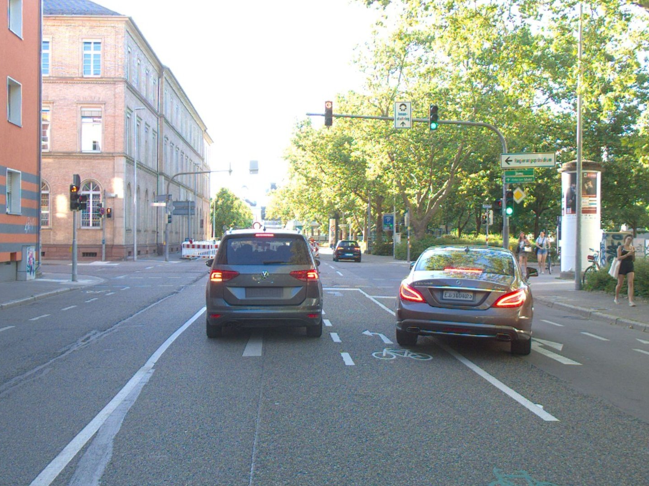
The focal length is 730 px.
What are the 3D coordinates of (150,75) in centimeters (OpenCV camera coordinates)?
(-1221, -1123, 5090)

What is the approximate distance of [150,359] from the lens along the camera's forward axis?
924cm

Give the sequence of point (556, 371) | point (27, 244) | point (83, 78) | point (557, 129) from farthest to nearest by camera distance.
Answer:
point (557, 129), point (83, 78), point (27, 244), point (556, 371)

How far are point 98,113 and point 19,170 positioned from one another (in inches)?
782

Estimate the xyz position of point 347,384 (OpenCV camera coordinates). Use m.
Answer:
(0.24, 1.41, 7.68)

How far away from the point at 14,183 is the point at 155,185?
29824 mm

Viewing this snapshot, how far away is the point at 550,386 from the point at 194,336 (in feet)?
18.3

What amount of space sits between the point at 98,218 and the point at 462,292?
1542 inches

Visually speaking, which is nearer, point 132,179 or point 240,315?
point 240,315

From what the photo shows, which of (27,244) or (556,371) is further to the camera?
(27,244)

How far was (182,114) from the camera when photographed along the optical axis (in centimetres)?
6689

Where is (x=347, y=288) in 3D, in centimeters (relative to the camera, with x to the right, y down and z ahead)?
(69, 130, 2201)

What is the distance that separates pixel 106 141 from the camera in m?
42.2

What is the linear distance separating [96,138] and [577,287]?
1188 inches

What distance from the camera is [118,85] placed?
42.2m

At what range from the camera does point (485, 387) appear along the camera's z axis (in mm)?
7716

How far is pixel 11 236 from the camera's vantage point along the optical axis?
74.5ft

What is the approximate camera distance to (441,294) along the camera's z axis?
9.43m

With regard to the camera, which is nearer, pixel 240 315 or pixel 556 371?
pixel 556 371

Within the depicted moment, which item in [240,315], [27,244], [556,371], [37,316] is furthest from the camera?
[27,244]

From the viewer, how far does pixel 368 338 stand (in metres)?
11.2

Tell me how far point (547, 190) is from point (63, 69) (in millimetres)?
33568

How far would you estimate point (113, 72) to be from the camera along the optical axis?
4224 cm
